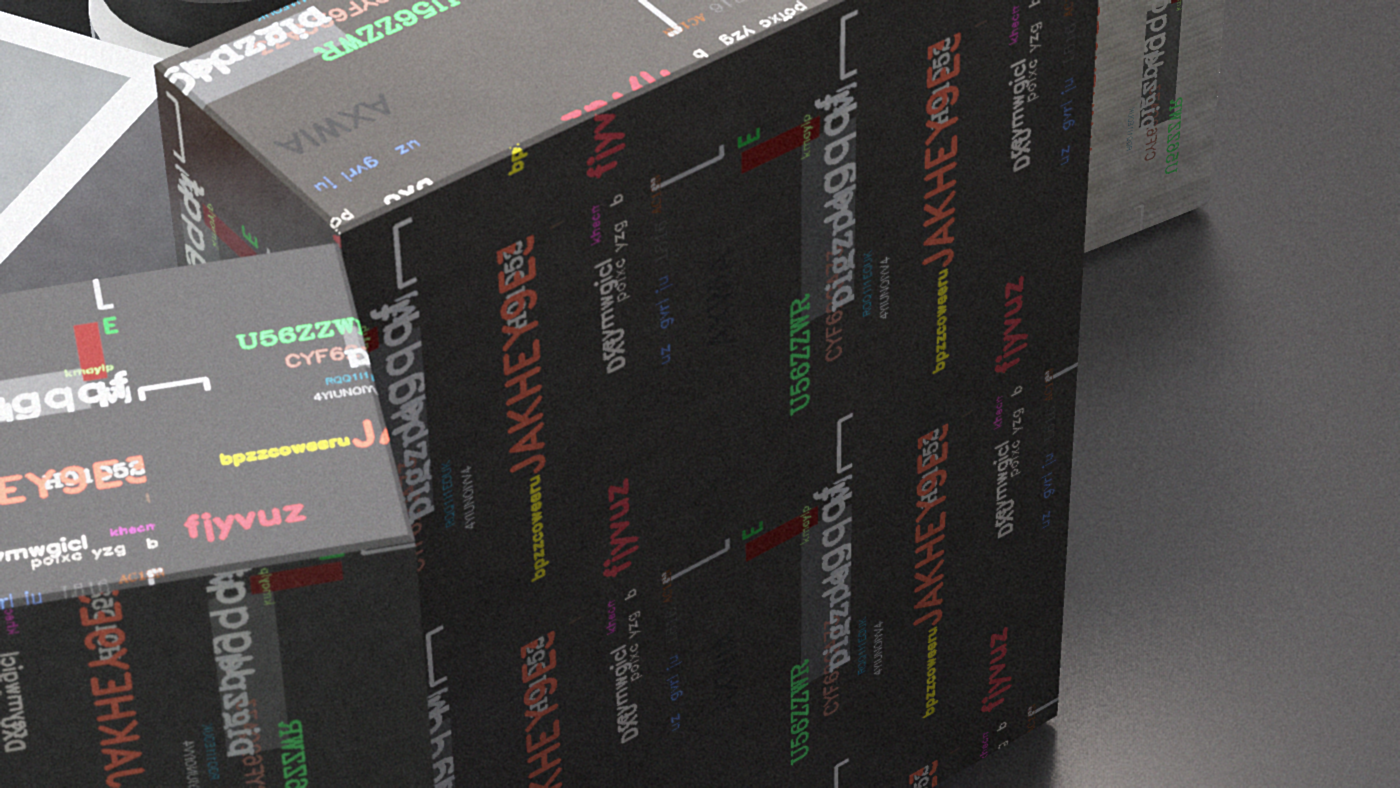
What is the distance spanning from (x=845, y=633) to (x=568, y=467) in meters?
0.098

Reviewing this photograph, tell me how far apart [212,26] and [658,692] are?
16.7cm

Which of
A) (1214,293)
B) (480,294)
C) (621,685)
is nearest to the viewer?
(480,294)

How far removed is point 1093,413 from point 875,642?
0.145 m

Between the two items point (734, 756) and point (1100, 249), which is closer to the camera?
point (734, 756)

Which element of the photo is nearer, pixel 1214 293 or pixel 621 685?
pixel 621 685

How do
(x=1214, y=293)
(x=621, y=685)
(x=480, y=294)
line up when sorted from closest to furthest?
(x=480, y=294), (x=621, y=685), (x=1214, y=293)

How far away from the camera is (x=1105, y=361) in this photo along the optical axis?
0.952m

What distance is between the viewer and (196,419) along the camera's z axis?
622 mm

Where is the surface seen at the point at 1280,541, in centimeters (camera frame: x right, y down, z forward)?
(12.4, 3.1, 90.7)

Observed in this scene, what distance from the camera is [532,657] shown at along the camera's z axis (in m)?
0.748

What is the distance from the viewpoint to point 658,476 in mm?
743

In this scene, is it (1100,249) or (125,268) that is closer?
(125,268)

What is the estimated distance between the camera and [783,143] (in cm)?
71.5

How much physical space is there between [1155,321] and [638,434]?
256 millimetres

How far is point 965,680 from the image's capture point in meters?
0.837

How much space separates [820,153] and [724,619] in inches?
3.93

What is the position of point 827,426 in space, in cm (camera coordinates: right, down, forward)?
(2.3, 0.6, 76.5)

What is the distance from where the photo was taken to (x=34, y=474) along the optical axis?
613 mm

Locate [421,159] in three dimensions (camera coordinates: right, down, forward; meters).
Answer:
(-0.044, -0.037, 0.674)

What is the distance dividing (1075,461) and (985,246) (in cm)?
16.9

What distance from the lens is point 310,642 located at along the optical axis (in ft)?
2.004

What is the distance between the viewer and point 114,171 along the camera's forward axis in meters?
0.822
